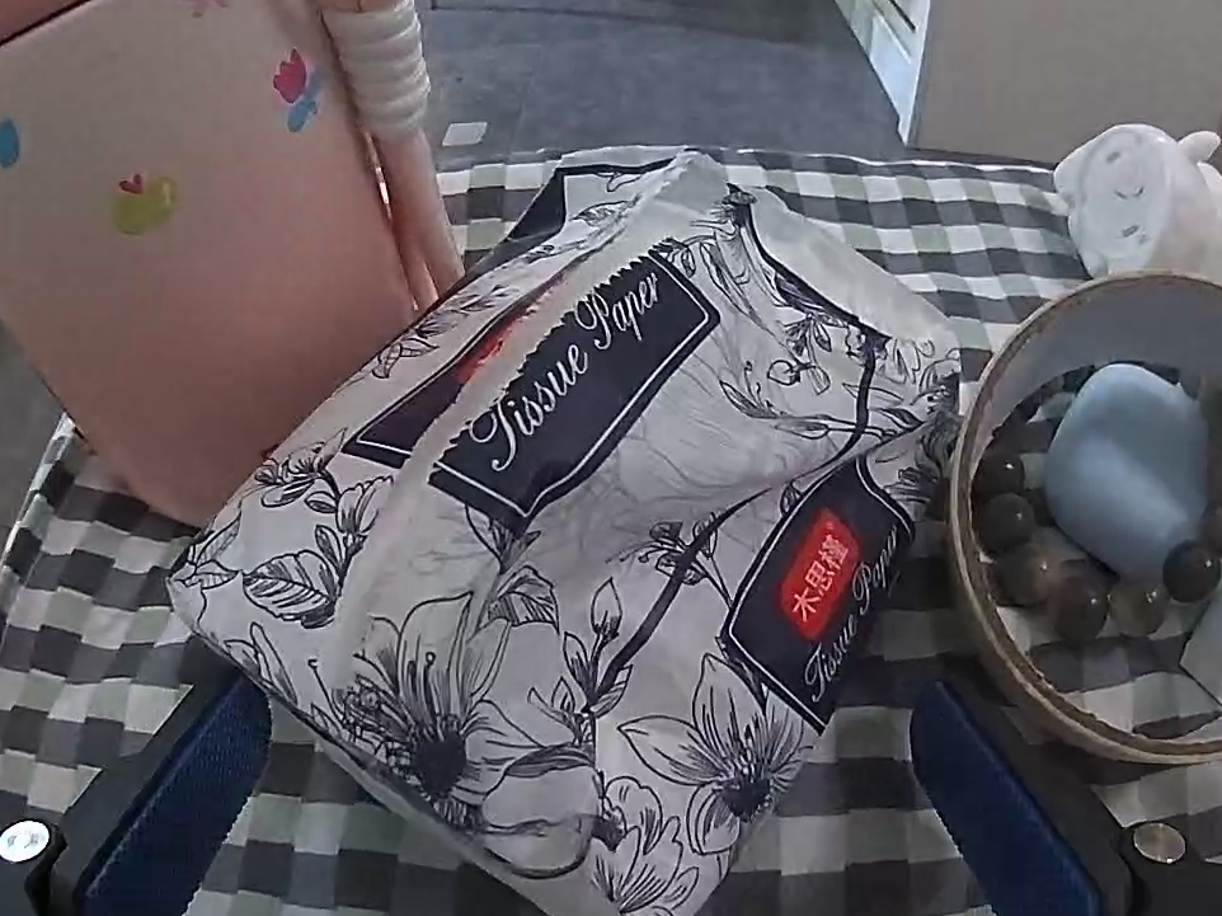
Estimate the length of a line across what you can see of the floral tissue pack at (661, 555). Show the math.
Physical span ≈ 7.5 cm
Edges: (390, 345), (832, 688)
Span in the image = sqrt((832 - 390)^2 + (688 - 345)^2) = 559 px
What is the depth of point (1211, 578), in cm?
10.7
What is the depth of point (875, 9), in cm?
124.9
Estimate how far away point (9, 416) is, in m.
0.93
